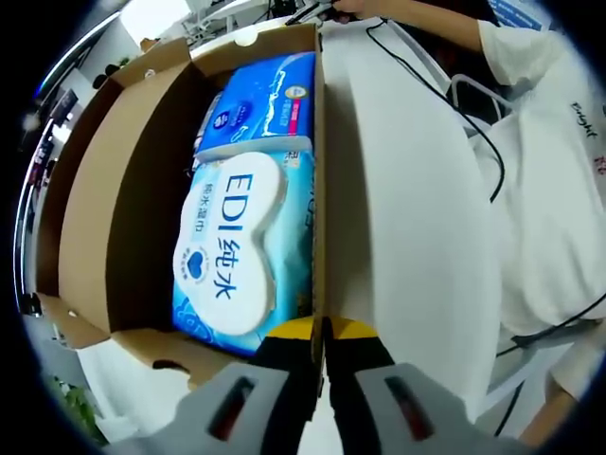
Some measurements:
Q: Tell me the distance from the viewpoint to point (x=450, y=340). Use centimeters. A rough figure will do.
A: 13 centimeters
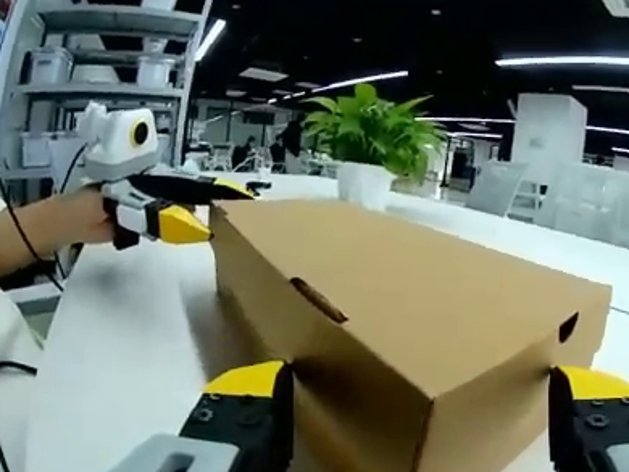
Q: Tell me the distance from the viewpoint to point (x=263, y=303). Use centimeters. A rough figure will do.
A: 18 centimeters
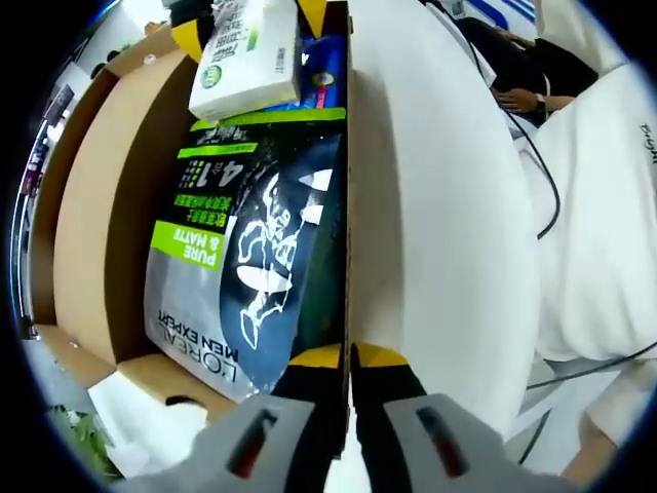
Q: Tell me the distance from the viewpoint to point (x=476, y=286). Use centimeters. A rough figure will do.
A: 15 centimeters
